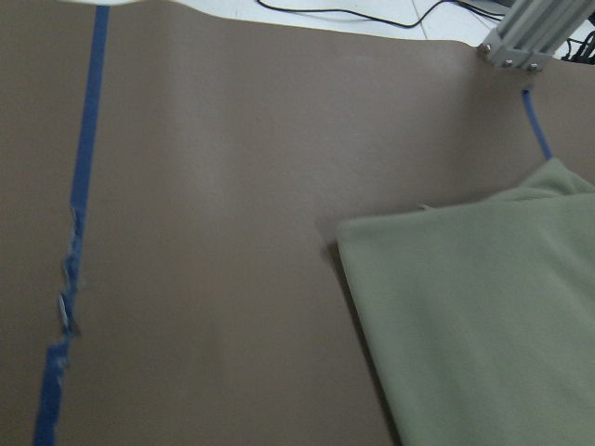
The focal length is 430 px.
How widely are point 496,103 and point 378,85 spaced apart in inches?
4.93

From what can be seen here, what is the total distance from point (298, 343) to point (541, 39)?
0.38 m

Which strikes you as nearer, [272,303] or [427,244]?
[272,303]

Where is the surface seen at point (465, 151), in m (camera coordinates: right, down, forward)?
(0.147, -0.065, 0.381)

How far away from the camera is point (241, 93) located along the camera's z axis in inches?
13.74

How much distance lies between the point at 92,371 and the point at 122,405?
2.5 cm

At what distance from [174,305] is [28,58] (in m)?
0.22

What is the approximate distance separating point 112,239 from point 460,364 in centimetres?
23.8

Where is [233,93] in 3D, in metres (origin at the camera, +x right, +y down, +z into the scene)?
(-0.051, -0.106, 0.347)

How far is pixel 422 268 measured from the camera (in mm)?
313

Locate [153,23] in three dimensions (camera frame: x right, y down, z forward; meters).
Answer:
(-0.119, -0.167, 0.357)

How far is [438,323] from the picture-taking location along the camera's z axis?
0.969 feet

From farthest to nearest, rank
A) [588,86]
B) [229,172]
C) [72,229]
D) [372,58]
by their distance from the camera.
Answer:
[588,86] > [372,58] > [229,172] > [72,229]

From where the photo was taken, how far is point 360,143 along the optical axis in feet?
1.17

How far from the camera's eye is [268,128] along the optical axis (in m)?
0.34

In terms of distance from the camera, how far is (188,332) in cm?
25.4

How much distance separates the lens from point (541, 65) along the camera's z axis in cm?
45.4

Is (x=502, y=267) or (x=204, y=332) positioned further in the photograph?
(x=502, y=267)

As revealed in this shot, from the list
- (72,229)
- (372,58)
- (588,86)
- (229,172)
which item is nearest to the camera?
(72,229)

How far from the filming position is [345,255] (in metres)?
0.30

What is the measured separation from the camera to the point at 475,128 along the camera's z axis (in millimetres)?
398

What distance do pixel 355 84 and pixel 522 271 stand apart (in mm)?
210

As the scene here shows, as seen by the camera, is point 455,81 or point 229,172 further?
point 455,81
